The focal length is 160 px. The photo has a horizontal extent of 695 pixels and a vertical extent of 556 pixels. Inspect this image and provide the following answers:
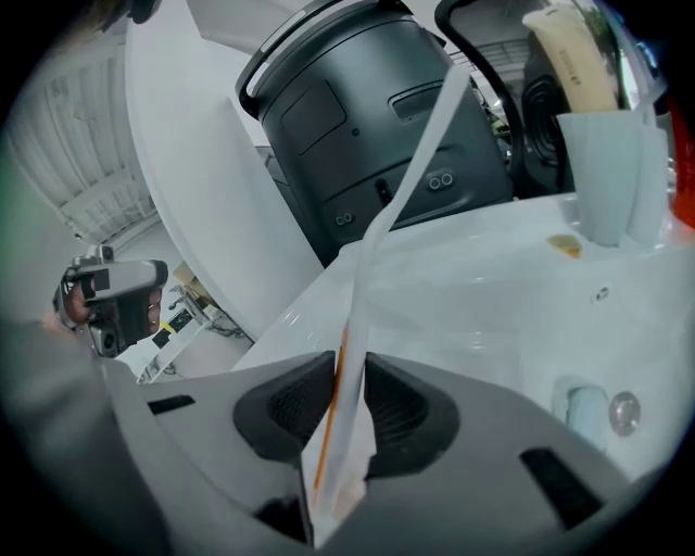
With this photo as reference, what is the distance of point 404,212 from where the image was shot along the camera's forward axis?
12.74 inches

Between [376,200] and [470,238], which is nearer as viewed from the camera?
[470,238]

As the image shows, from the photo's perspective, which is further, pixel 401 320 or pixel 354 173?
pixel 354 173

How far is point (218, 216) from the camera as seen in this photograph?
24.9 centimetres

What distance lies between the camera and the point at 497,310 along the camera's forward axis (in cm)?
10.5

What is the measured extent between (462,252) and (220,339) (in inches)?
20.81

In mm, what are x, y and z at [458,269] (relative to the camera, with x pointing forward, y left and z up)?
(147, -113, 6)

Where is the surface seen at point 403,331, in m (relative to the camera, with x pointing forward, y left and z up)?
(0.142, -0.051, -0.052)

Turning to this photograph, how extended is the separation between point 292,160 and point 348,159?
6.19 inches

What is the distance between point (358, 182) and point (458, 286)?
295 mm

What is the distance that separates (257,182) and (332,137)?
0.634 ft

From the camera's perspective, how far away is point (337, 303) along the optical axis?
204 mm

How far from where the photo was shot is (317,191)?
1.243ft

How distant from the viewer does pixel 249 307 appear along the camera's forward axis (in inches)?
11.18

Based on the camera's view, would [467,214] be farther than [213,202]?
No

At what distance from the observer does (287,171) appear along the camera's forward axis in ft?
1.27

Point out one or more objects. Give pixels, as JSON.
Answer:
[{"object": "cup", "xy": [603, 175]}, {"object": "squeegee", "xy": [363, 273]}]

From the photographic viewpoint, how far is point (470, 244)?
153 millimetres
